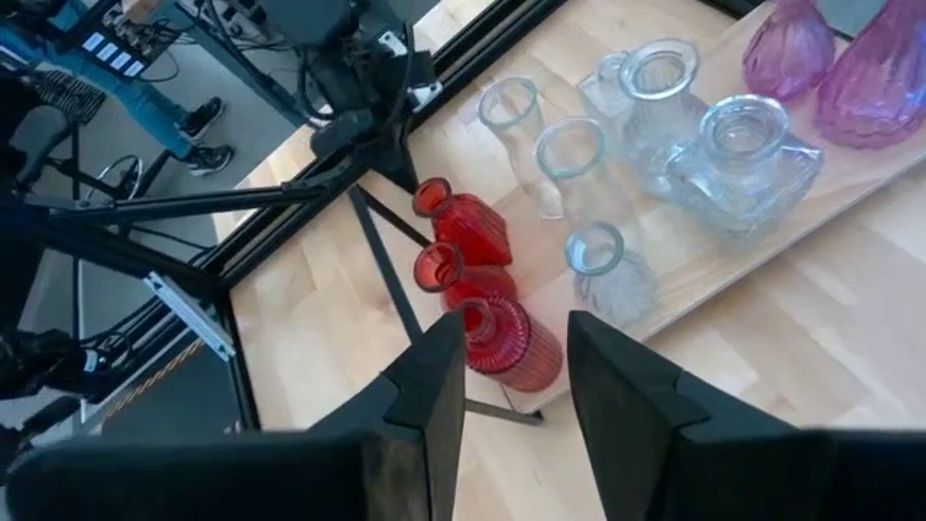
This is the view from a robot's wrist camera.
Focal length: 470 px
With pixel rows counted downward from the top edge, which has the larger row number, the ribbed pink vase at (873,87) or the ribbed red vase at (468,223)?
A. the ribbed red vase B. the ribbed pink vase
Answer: A
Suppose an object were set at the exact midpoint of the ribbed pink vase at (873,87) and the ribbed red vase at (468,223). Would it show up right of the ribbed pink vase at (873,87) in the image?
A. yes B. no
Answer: B
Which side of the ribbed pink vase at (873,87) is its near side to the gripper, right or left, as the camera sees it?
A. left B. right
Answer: A
